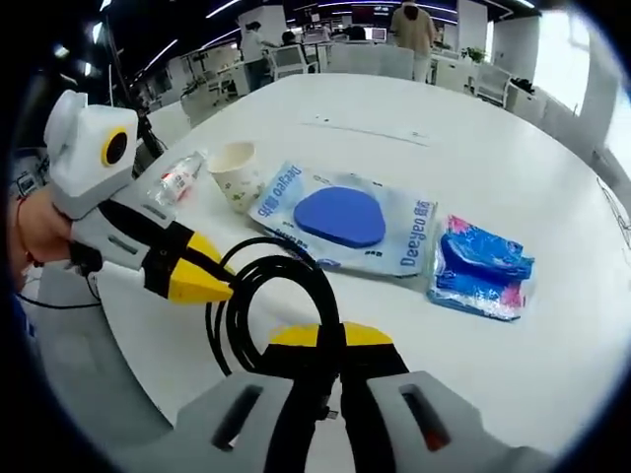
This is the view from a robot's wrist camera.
What's the distance to the cup seen at 234,172 from the camera position?
[a] 21.2 centimetres
[b] 38.5 centimetres
a
What's the depth of the crumpled blue wrapper seen at 483,266 in this frame?
[a] 36.5 centimetres
[b] 17.1 centimetres
[c] 8.0 centimetres
b
Does the gap between the lens and the table seen at 444,128 exceed 80 centimetres?
[a] No
[b] Yes
a
Which one is deeper in the image, the packet seen at 340,222 or pixel 155,202?
[a] pixel 155,202
[b] the packet seen at 340,222
b
Going by depth from the camera, is pixel 377,128 the nearer one relative to pixel 206,281?
[a] Yes
[b] No
b
Give me the depth of pixel 478,96.
[a] 275.3 centimetres
[b] 181.6 centimetres
b
What's the camera's distance to pixel 276,61?
[a] 96.8 centimetres
[b] 206.1 centimetres
b
